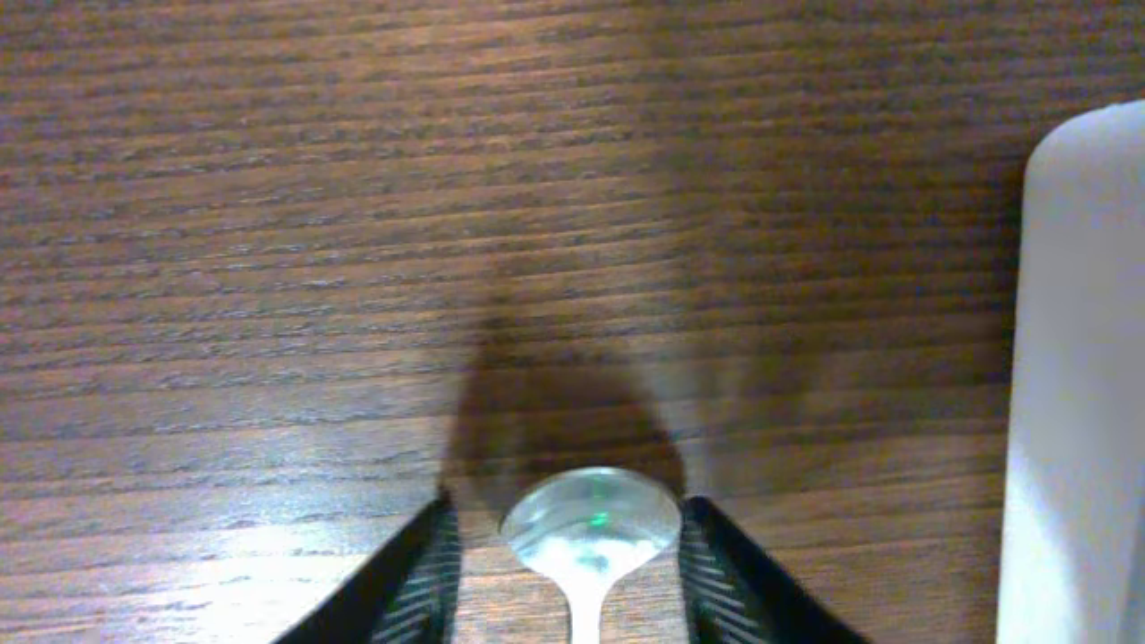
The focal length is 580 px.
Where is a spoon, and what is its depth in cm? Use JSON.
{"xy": [591, 525], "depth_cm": 9.1}
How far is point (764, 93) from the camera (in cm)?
7.8
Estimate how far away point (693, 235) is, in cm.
8.3
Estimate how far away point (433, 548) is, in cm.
7.8
